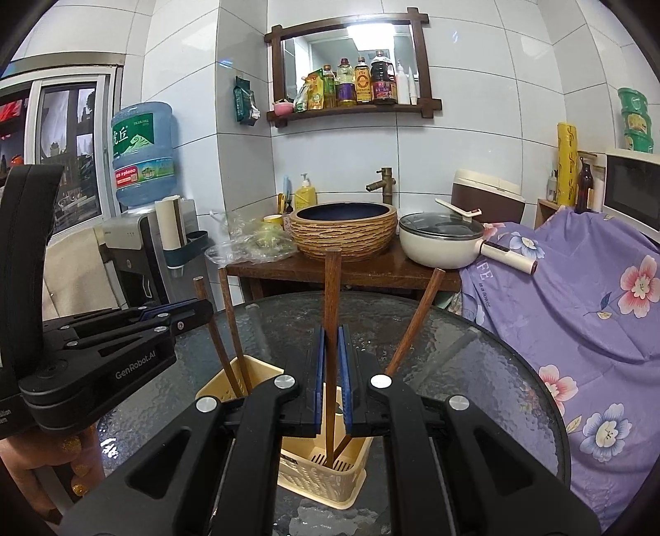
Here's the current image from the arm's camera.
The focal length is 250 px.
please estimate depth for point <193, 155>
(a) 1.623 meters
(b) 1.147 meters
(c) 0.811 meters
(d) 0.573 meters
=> (c)
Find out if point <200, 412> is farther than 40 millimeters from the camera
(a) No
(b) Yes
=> (b)
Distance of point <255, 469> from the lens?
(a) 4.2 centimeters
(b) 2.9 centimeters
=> (a)
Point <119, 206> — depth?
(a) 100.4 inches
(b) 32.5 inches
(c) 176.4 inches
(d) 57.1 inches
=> (b)
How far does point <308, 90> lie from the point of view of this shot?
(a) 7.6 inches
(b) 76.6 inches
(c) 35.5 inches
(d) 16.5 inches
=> (c)
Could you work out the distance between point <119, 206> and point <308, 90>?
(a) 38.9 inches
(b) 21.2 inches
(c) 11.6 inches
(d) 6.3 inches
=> (a)
